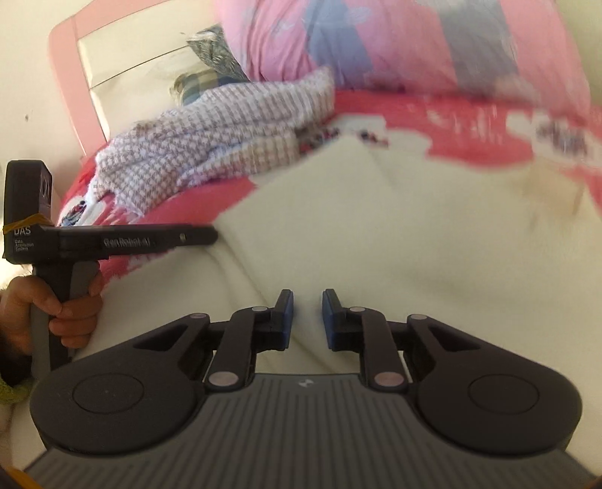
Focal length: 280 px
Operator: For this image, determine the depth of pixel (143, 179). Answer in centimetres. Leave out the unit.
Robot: 34.0
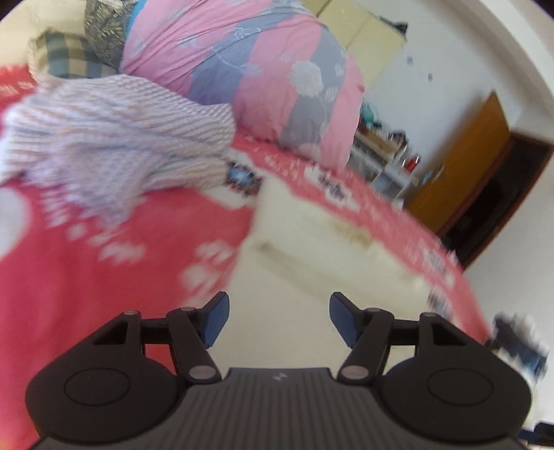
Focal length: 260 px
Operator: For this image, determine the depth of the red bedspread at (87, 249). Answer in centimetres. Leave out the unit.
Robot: 18.8
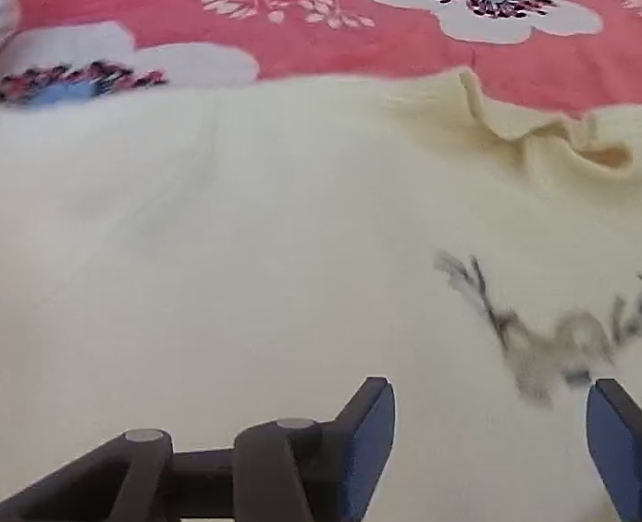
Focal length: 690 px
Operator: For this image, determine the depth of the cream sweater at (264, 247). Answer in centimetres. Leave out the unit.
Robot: 28.2
